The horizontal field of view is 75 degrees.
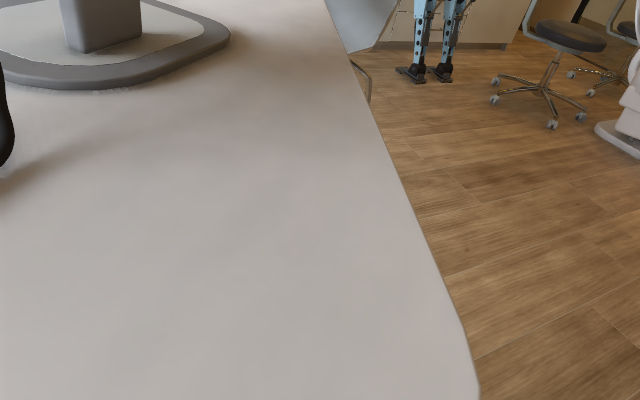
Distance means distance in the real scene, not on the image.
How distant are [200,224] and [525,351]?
112.1 centimetres

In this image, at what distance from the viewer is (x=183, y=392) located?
0.457ft

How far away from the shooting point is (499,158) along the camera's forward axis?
187.8 centimetres

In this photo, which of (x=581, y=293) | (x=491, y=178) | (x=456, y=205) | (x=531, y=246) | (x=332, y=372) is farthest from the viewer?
(x=491, y=178)

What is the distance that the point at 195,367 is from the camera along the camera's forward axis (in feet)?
0.48

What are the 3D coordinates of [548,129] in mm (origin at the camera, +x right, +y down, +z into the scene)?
(1229, -379, 2245)

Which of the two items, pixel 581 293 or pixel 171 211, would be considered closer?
pixel 171 211

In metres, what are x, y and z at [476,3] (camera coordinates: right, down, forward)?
(1.058, -1.329, 2.824)

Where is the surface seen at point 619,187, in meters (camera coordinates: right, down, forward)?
(1.349, -0.056, 1.881)

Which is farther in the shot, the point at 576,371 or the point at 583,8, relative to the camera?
the point at 583,8

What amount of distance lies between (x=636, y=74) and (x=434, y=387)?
2.57 m

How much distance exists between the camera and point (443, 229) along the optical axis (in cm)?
140.4

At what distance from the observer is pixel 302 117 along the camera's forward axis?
0.996ft

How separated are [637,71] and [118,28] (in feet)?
8.35

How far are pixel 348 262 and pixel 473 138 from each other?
76.83 inches

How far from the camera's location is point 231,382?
145 millimetres

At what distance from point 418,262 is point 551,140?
226.6 cm

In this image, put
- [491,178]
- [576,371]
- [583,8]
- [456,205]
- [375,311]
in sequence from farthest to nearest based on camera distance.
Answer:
[583,8]
[491,178]
[456,205]
[576,371]
[375,311]

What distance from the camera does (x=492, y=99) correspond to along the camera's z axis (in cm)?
235.8

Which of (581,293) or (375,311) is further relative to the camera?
(581,293)

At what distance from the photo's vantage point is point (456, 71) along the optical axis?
2702 millimetres

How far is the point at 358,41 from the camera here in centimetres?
132.1

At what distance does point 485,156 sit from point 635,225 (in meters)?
0.63
